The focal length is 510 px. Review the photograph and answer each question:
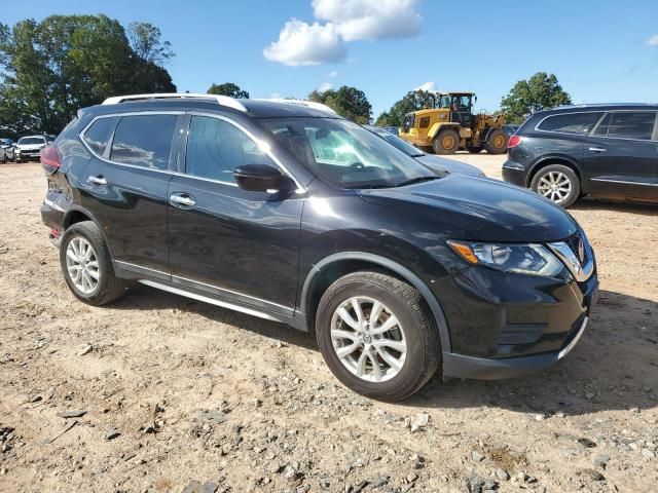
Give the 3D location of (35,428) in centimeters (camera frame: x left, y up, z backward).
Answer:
(160, -100, -280)

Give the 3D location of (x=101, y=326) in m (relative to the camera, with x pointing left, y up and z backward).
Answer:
(1.85, -0.65, -4.16)

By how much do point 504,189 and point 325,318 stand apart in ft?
5.14

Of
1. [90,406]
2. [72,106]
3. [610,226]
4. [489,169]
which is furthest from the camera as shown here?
[72,106]

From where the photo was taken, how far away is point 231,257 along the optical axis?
136 inches

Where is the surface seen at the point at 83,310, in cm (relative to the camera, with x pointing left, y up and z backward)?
(215, -56, -450)

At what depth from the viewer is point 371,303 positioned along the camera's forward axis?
9.70 ft

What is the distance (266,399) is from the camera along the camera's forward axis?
10.1 ft

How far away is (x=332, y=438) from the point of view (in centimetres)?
268

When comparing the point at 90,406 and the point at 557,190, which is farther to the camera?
the point at 557,190

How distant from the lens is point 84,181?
172 inches

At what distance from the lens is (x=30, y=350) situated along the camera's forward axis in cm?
374

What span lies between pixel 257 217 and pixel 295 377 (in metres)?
1.06

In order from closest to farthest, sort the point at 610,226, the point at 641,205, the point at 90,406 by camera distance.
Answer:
1. the point at 90,406
2. the point at 610,226
3. the point at 641,205

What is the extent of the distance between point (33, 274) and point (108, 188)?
2.07 metres

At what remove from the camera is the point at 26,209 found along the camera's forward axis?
10086 mm

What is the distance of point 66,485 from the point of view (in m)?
2.36

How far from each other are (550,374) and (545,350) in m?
0.58

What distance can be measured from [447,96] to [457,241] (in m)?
24.0

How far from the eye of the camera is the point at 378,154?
13.0 feet

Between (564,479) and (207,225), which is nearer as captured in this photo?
(564,479)

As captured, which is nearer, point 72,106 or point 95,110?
point 95,110

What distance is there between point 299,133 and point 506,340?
1.97 metres
